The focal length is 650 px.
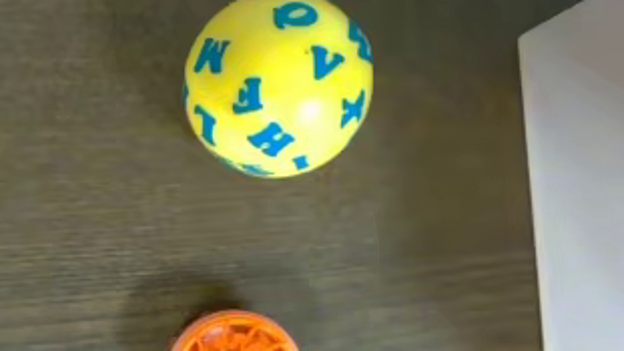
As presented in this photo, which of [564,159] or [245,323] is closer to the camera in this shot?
[245,323]

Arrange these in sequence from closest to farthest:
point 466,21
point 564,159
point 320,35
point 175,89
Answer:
point 320,35 < point 175,89 < point 564,159 < point 466,21

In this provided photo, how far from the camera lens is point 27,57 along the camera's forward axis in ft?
0.809

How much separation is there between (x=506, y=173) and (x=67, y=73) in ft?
0.626

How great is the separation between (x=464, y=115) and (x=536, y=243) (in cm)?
6.3

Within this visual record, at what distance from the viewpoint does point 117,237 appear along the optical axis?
247 millimetres

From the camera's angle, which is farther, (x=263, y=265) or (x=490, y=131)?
(x=490, y=131)

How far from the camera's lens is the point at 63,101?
0.249 meters

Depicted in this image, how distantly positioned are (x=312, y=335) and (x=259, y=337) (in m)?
0.037

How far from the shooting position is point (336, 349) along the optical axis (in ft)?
0.880

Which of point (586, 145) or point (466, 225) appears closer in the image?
point (586, 145)

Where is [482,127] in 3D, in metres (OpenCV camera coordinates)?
(0.071, -0.020, 0.302)

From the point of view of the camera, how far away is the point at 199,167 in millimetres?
262

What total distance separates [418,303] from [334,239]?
1.77 inches

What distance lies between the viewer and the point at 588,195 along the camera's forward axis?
0.892 ft

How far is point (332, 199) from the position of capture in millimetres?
277

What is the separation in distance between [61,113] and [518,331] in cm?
21.2

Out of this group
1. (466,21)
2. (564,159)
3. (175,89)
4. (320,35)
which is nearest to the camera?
(320,35)

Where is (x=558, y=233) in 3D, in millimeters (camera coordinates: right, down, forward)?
(99, 25, 289)

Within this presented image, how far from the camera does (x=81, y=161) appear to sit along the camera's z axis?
0.247 metres

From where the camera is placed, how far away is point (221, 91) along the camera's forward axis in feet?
0.700

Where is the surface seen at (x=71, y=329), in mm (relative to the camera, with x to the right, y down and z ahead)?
(-92, 60, 237)

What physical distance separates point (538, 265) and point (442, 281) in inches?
1.76
